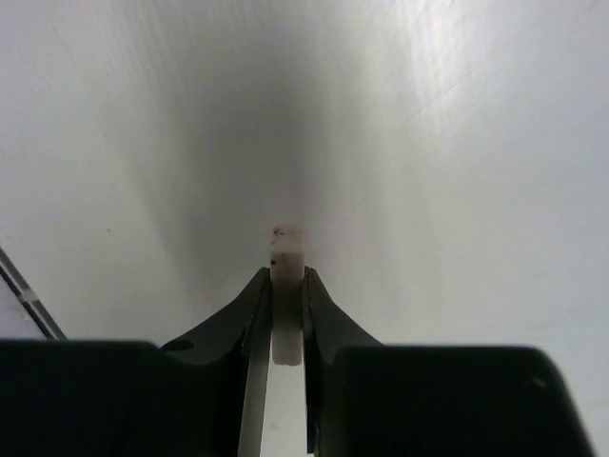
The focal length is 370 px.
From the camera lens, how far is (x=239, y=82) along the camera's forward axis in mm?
155

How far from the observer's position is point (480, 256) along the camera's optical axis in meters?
0.18

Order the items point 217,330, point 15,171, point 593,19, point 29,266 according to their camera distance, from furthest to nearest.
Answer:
1. point 29,266
2. point 15,171
3. point 593,19
4. point 217,330

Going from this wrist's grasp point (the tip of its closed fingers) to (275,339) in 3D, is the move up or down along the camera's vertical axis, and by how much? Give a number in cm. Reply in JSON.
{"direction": "down", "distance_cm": 2.3}

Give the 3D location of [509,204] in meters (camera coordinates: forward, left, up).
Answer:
(0.171, -0.094, 0.014)

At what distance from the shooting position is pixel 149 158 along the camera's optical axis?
0.570 feet

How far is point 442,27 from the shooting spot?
0.459 feet

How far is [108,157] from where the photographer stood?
6.90 inches

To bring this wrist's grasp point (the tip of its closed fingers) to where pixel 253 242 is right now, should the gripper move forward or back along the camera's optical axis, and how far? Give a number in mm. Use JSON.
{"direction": "forward", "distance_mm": 41}

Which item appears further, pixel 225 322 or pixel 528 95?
pixel 528 95

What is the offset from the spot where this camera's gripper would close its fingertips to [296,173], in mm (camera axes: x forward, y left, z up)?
(23, -2, 44)

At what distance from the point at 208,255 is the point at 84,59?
4.08 inches

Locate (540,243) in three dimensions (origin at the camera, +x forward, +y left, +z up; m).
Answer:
(0.179, -0.114, -0.004)

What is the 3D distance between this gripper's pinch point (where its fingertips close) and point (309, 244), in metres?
0.04

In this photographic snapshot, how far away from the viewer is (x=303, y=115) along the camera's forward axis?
0.523 feet

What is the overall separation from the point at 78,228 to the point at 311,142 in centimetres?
13.2

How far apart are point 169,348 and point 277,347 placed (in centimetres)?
7.5

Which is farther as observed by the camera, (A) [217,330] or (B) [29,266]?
(B) [29,266]

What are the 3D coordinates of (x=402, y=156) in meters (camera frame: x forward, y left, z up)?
(0.164, -0.043, 0.034)

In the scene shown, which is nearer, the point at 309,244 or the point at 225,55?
the point at 225,55

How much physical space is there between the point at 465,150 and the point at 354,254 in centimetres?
7.1

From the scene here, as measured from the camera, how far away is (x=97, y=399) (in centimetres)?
3.0

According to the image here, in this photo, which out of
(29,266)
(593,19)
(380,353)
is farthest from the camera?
(29,266)

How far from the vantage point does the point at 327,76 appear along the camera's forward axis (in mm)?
151

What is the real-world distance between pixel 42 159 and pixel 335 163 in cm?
14.1

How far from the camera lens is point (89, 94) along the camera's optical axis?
0.531 feet

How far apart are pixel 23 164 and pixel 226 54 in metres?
0.12
